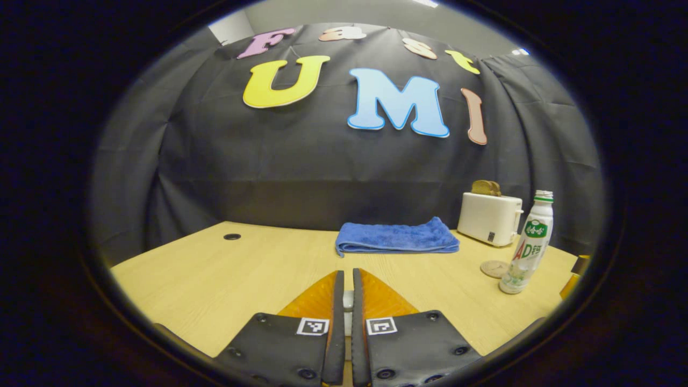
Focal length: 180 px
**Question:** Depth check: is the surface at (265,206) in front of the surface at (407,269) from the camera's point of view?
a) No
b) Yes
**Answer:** a)

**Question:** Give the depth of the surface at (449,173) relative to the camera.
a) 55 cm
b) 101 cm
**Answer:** a)

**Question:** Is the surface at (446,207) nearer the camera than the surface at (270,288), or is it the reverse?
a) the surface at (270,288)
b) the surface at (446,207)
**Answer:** a)

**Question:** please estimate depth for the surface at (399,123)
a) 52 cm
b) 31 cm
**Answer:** a)

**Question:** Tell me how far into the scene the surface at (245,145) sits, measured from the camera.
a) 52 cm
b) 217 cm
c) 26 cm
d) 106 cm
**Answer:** a)

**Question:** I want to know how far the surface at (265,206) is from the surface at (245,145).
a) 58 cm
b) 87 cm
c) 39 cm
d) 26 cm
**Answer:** d)

